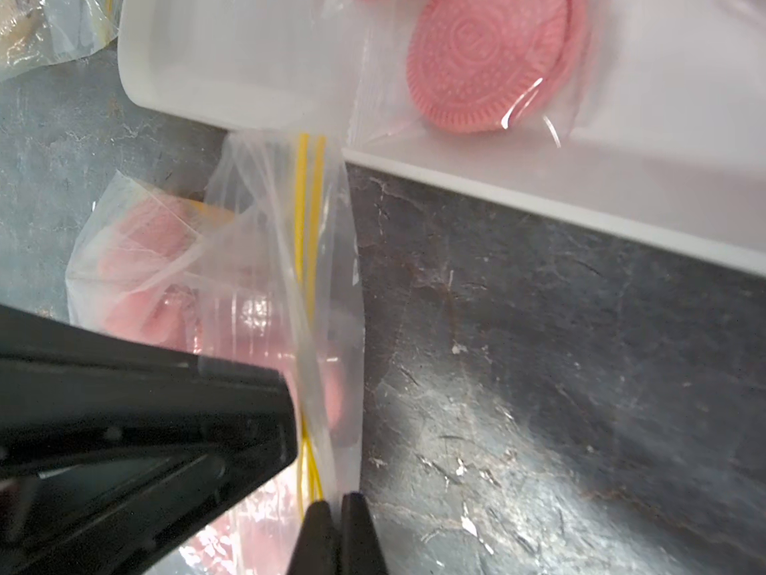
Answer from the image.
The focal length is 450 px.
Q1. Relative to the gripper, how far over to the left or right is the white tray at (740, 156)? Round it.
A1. right: 8 centimetres

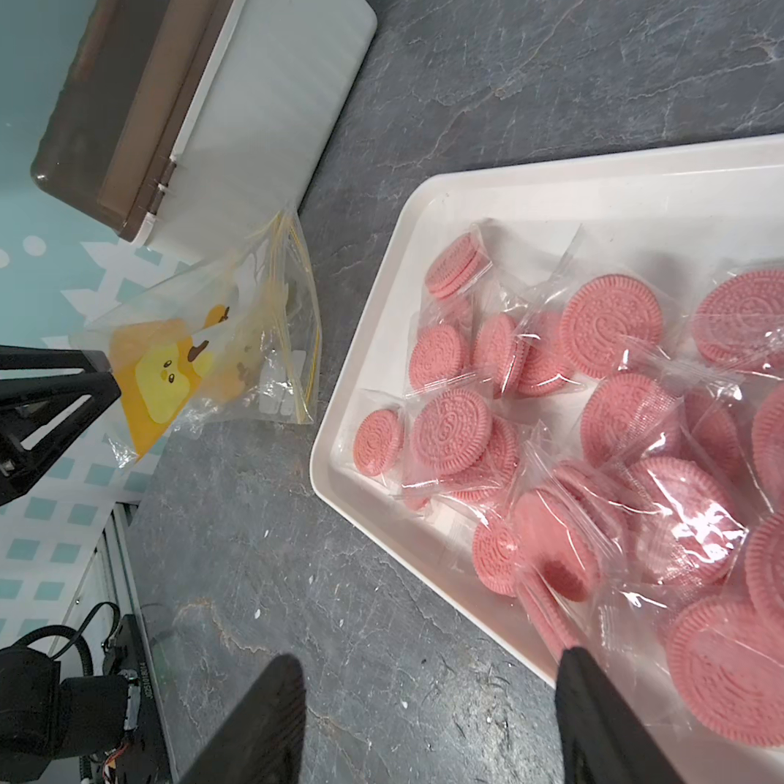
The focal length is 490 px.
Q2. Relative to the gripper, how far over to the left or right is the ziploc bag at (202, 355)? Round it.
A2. left: 16 centimetres

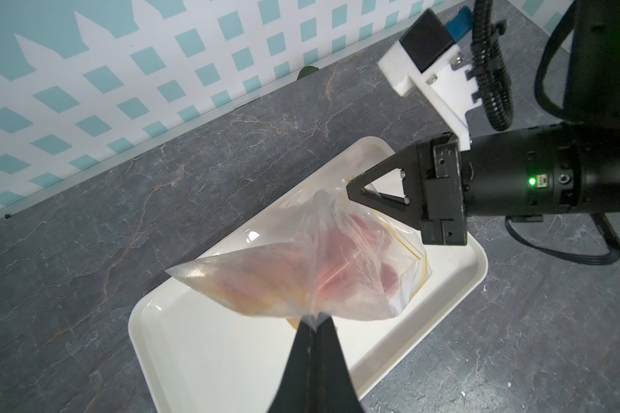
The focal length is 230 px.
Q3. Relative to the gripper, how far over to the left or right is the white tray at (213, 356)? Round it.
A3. left: 12 centimetres

